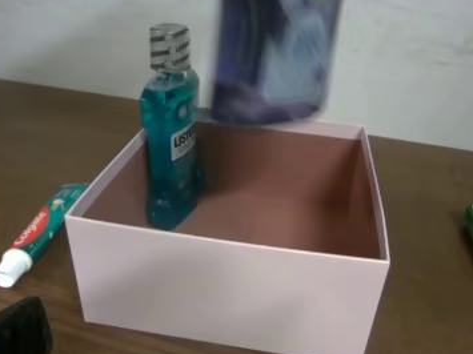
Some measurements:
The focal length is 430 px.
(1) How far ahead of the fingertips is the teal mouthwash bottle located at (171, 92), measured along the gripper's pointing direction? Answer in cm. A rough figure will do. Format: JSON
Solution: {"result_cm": 25}
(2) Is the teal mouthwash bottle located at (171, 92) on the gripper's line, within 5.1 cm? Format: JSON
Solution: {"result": false}
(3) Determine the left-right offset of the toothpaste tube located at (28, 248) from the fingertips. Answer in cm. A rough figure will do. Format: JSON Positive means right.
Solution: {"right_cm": -18}
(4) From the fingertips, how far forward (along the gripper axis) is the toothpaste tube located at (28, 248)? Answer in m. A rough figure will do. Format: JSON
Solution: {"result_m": 0.21}
